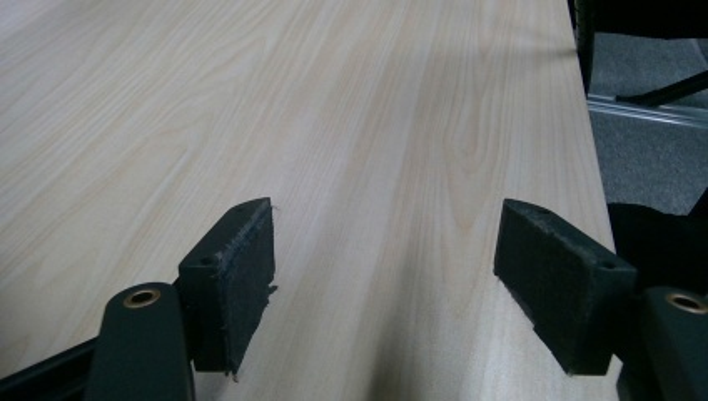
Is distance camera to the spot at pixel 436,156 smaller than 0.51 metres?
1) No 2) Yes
2

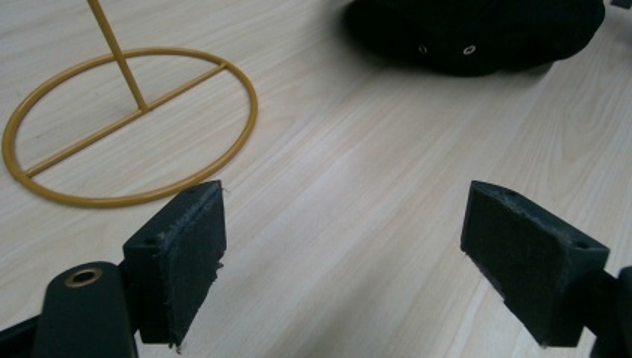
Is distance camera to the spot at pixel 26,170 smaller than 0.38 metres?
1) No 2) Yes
2

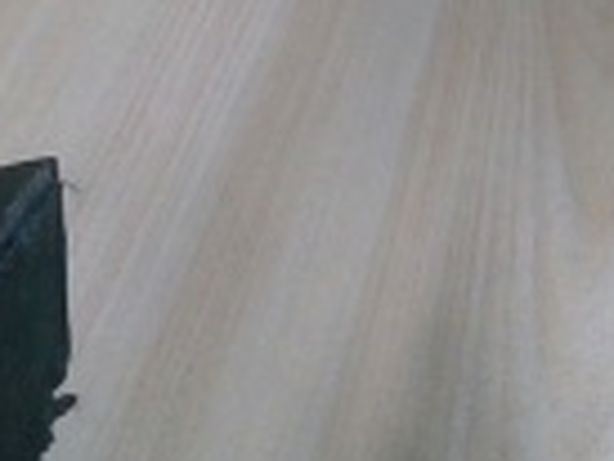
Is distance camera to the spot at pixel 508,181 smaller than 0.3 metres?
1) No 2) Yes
2

